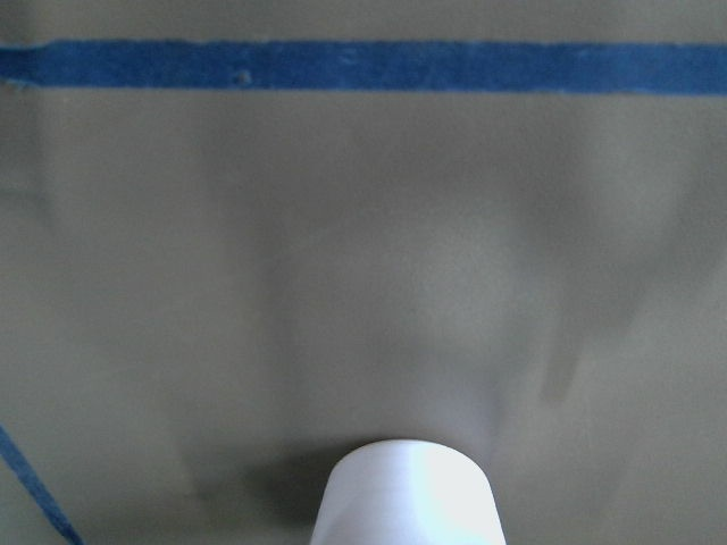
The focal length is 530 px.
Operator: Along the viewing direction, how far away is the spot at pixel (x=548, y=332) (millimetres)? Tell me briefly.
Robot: Close to 143mm.
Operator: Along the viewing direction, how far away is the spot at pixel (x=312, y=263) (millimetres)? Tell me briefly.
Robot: Close to 135mm.
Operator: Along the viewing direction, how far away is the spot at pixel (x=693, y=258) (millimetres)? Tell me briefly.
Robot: Close to 126mm.
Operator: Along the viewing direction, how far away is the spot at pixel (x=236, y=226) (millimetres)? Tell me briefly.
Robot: Close to 129mm.
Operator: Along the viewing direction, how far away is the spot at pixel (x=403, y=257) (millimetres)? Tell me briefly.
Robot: Close to 131mm.
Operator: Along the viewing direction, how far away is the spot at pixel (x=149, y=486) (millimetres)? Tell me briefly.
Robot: Close to 209mm.
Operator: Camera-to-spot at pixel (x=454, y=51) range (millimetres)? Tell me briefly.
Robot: 101mm or so.
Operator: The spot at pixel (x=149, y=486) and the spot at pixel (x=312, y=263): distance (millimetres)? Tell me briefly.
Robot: Somewhere around 136mm.
